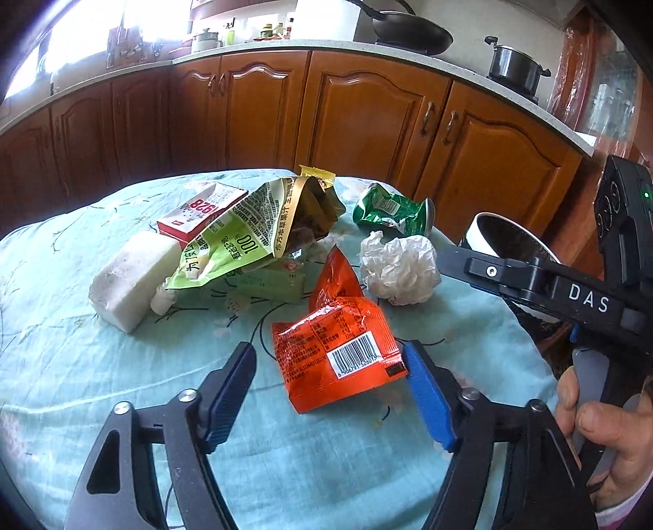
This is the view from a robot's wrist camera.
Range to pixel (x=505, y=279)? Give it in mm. ~109 millimeters
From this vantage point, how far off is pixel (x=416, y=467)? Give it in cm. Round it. ~11 centimeters
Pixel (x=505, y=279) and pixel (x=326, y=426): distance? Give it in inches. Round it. ~5 inches
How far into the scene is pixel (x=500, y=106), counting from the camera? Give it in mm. ~459 millimeters
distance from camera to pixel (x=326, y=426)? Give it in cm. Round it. ~13 centimeters
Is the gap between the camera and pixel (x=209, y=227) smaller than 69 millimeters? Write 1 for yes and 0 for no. 0
